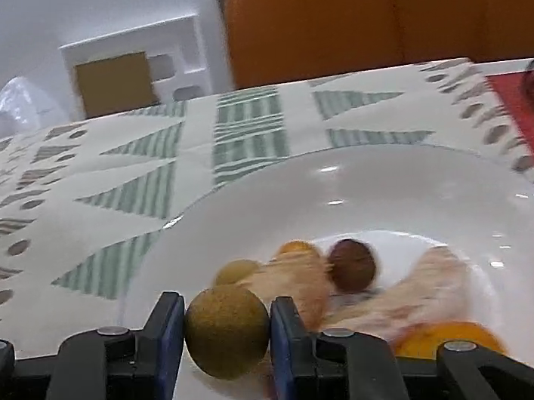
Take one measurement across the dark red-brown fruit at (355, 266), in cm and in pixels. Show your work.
Real size ~ 2.3 cm
Edges: (329, 269), (377, 264)
Size in the image = sqrt((377 - 329)**2 + (269 - 264)**2) = 48 px
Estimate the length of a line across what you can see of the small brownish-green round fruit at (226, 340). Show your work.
Real size ~ 2.2 cm
Edges: (226, 284), (226, 380)
Size in the image = 380 - 284 = 96 px
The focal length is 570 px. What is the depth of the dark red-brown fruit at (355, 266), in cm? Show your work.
Distance = focal length * real size / size in the image = 570 * 2.3 / 48 = 27.3 cm
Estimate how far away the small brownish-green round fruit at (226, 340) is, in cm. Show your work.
Distance = focal length * real size / size in the image = 570 * 2.2 / 96 = 13.1 cm
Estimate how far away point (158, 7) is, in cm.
170.3
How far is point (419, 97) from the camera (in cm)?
43.3
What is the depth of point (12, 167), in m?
0.505
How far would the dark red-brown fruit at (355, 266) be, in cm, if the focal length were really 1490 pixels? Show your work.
Distance = focal length * real size / size in the image = 1490 * 2.3 / 48 = 71.4 cm
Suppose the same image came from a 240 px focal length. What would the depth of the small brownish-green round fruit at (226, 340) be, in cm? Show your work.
Distance = focal length * real size / size in the image = 240 * 2.2 / 96 = 5.5 cm
